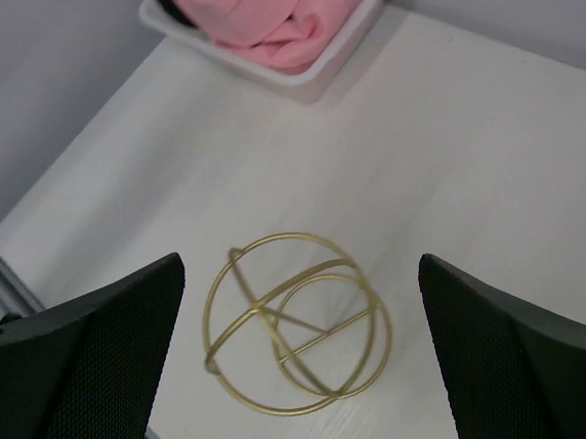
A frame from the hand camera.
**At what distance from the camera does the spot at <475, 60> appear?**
The range from the camera to the spot at <475, 60> is 0.561 m.

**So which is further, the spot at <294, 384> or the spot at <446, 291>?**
Looking at the spot at <294, 384> and the spot at <446, 291>, the one further back is the spot at <294, 384>.

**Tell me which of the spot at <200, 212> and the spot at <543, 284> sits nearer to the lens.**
Between the spot at <200, 212> and the spot at <543, 284>, the one closer to the camera is the spot at <543, 284>.

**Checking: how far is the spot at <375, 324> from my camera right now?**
Seen from the camera, the spot at <375, 324> lies at a depth of 0.473 m.

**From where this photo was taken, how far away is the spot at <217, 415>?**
Along the camera's viewing axis, the spot at <217, 415> is 0.486 m out.

